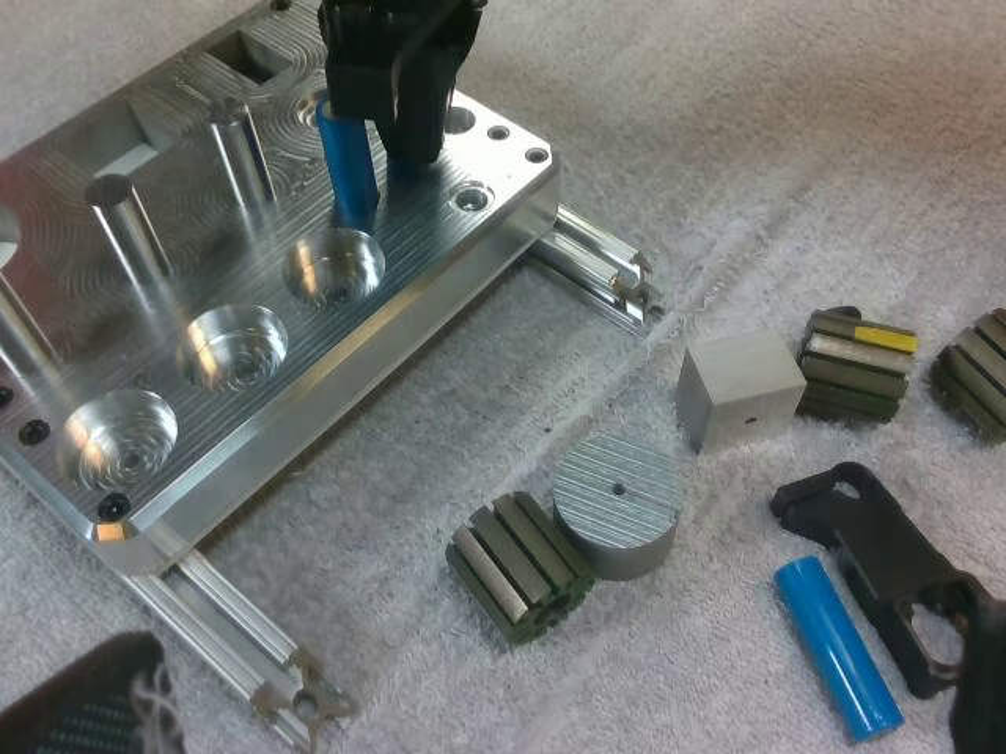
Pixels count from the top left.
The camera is 33.7 centimetres above the work surface.
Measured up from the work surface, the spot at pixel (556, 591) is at 3.0 centimetres.
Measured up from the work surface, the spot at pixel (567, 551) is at 3.1 centimetres.
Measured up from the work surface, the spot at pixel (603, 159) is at 0.0 centimetres.
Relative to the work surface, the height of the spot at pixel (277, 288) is 5.4 centimetres.
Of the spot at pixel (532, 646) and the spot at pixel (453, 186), the spot at pixel (532, 646) is lower.
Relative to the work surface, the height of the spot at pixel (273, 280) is 5.4 centimetres.
